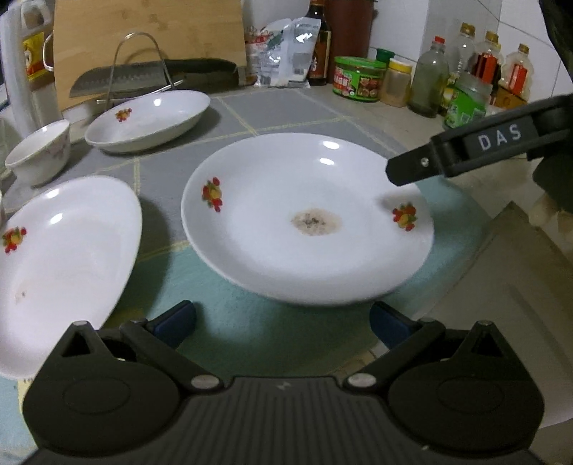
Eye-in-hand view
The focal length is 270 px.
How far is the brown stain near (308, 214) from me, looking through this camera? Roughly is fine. Looks like 21 centimeters.
